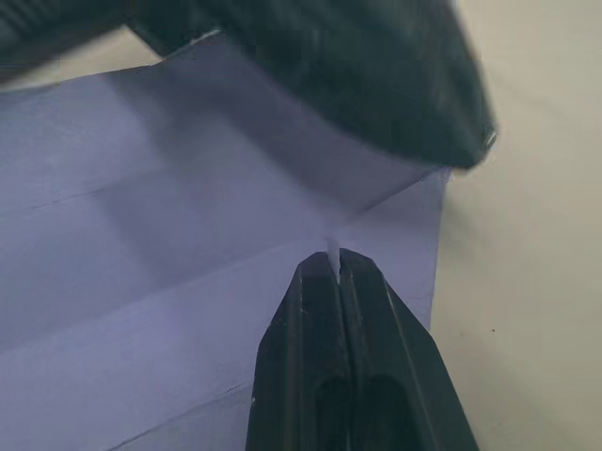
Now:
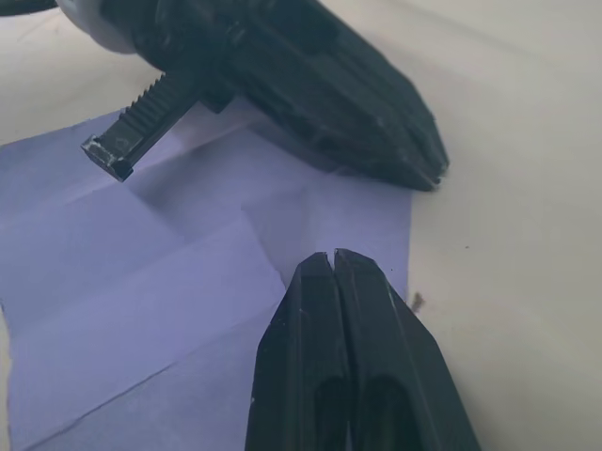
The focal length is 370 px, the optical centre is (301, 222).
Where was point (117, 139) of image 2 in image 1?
moved
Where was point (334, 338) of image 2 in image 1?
on the gripper
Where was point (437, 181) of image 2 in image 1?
moved
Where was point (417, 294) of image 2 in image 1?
hidden
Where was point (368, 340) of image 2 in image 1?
on the gripper
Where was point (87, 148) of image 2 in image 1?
moved
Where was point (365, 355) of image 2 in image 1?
on the gripper
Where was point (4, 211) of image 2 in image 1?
out of view
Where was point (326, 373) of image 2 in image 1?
on the gripper
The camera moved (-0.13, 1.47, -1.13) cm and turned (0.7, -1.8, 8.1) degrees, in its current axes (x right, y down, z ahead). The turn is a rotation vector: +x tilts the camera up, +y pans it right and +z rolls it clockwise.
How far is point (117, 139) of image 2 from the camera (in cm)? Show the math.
Same point in image 1: it moved, so can't triangulate
Depth by eye ~ 10.4 cm
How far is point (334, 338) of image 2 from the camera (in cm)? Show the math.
Same point in image 1: it moves with the camera, so can't triangulate
Depth by eye ~ 6.2 cm
